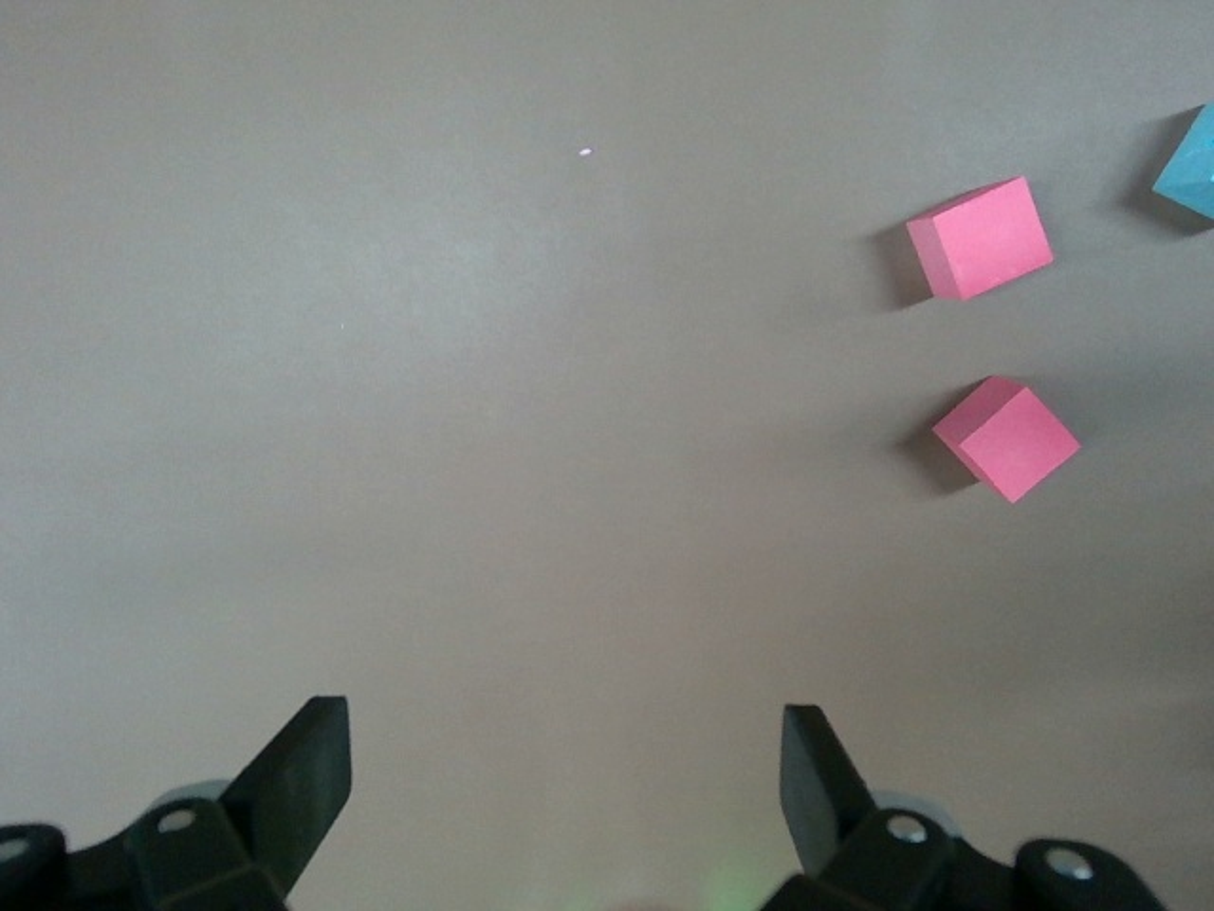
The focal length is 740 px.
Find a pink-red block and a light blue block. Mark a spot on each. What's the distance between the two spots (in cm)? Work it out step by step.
Pink-red block: pixel (1000, 431), depth ≈ 50.6 cm
Light blue block: pixel (1186, 181), depth ≈ 48.1 cm
Offset across the image ≈ 19.8 cm
Depth offset = 50.6 − 48.1 = 2.5 cm
Total distance = √(offset across the image² + depth offset²) = √(19.8² + 2.5²) = 20.0 cm
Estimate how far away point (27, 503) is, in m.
0.65
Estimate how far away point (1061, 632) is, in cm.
59.8
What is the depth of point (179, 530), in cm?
64.2
